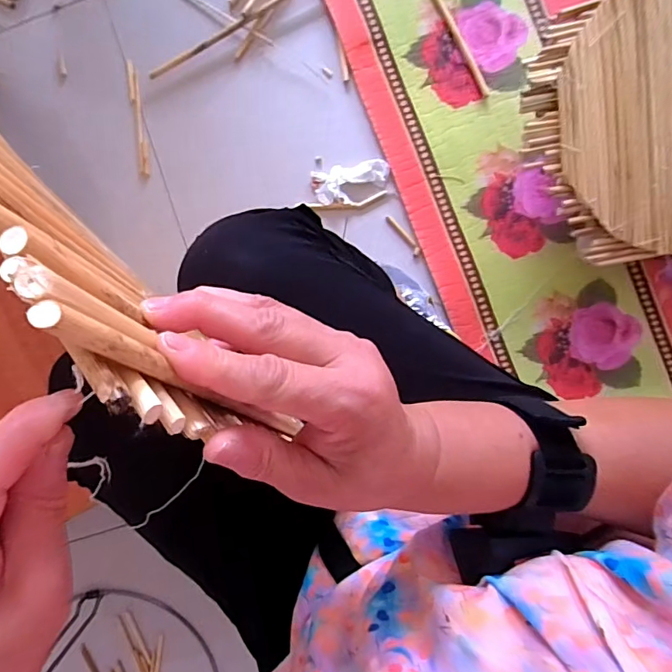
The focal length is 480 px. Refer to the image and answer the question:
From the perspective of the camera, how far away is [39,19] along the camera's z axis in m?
0.735

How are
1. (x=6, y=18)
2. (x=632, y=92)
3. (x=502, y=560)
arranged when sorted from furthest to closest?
(x=6, y=18), (x=632, y=92), (x=502, y=560)

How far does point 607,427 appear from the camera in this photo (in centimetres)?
27.3

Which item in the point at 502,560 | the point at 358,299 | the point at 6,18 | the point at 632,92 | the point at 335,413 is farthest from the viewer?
the point at 6,18

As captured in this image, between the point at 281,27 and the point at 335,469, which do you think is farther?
the point at 281,27

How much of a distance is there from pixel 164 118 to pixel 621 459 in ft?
2.444

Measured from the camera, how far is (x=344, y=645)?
11.64 inches

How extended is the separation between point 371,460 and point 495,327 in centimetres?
61.0

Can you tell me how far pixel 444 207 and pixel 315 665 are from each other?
2.091ft

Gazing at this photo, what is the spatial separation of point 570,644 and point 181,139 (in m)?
0.769

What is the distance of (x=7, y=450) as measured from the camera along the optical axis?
0.471ft

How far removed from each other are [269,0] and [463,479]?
776 mm

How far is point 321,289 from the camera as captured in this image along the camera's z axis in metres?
0.394

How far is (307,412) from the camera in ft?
0.603

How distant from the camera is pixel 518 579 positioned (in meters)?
0.243

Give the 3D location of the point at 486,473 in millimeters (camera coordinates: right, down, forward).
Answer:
(73, 69, 246)

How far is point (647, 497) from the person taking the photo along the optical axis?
0.888 feet

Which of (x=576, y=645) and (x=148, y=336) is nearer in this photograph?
(x=148, y=336)

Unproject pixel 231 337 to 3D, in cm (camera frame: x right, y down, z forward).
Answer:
(-4.2, 0.1, 18.8)

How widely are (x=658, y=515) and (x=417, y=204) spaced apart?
0.563 metres

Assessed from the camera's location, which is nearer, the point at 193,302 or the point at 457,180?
the point at 193,302

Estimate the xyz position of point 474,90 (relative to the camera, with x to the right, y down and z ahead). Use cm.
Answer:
(19.6, -35.3, 74.9)

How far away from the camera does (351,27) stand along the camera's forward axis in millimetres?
741
